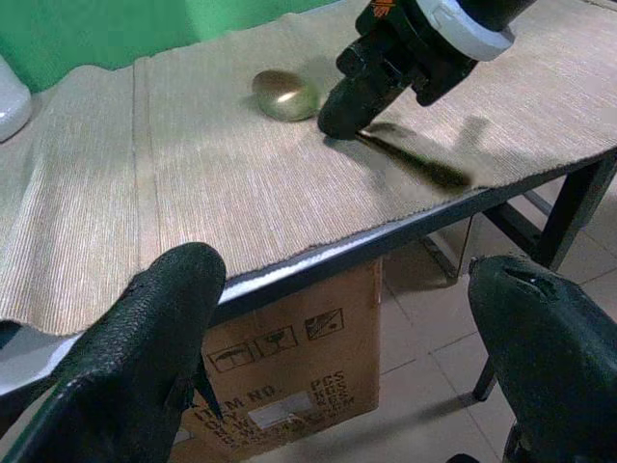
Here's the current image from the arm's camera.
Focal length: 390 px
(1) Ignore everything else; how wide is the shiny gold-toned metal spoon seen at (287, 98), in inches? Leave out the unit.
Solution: 2.0
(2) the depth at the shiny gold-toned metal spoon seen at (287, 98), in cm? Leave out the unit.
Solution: 29.0
